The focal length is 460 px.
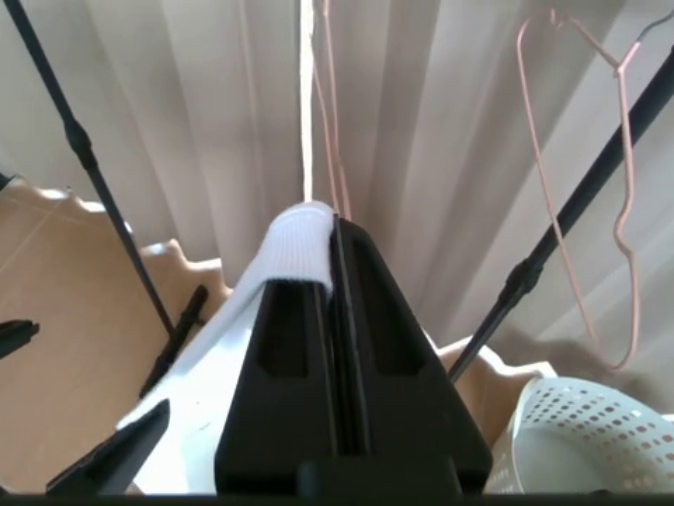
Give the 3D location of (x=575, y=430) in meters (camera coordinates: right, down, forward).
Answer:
(0.614, 0.463, 1.255)

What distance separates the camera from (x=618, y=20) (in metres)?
0.58

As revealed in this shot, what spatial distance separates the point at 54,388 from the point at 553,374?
1496 mm

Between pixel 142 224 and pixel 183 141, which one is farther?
pixel 142 224

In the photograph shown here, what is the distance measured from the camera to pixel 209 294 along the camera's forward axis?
152.2cm

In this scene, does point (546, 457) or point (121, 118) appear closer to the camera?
point (121, 118)

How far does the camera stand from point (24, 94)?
1.21 metres

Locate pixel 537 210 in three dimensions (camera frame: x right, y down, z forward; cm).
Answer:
(36.1, -7.8, 87.6)

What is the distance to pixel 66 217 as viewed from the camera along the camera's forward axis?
170.0 centimetres

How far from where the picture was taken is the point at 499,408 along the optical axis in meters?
1.37

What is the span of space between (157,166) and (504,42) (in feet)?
2.80

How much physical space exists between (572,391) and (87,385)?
132.2 centimetres

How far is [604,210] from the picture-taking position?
87.6 centimetres

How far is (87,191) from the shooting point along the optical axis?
164.9 centimetres

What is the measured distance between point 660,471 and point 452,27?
1084 millimetres

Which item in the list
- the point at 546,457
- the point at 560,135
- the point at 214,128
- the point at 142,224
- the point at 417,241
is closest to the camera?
the point at 560,135

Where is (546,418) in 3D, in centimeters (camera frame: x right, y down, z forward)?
(53.9, 42.8, 124.3)

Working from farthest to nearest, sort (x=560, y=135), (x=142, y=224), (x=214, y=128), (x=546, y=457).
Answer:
(x=142, y=224) > (x=546, y=457) > (x=214, y=128) > (x=560, y=135)

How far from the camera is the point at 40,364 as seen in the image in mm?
1355

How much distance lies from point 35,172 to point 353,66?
4.589ft

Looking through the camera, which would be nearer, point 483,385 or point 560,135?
point 560,135

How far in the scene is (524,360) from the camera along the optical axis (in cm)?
134.9

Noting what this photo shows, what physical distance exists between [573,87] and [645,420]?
0.81 m
